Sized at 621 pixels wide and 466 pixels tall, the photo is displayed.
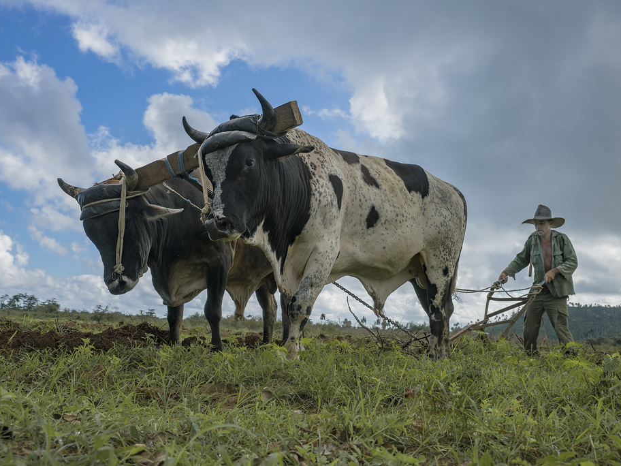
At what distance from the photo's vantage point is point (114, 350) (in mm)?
4771

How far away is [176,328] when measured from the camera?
19.1ft

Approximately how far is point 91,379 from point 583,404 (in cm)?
376

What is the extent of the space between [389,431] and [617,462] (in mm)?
1087

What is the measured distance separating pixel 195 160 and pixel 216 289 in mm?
1503

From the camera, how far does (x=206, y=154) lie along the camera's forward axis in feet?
14.2

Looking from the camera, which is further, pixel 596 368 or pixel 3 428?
pixel 596 368

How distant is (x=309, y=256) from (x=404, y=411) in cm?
204

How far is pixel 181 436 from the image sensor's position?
2.27 metres

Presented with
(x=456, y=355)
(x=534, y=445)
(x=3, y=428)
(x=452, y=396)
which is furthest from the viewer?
(x=456, y=355)

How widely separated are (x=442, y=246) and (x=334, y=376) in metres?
3.28

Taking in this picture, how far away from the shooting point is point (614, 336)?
51.8ft

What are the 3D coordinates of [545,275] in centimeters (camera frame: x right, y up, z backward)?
(371, -67, -750)

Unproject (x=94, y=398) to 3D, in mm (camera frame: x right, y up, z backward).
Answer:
(-1391, -1069, -3068)

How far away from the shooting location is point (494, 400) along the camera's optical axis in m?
3.36

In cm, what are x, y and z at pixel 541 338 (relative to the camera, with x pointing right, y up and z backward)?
(478, -217, -985)

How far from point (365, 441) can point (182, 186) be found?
13.9 feet

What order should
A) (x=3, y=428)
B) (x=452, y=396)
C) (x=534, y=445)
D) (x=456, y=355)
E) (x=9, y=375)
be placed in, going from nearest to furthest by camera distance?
(x=3, y=428) < (x=534, y=445) < (x=452, y=396) < (x=9, y=375) < (x=456, y=355)

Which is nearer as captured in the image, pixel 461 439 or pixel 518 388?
pixel 461 439

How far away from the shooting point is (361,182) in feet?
18.5

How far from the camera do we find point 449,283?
6.44m

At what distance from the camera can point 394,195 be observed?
19.4ft

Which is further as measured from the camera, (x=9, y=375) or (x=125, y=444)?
(x=9, y=375)
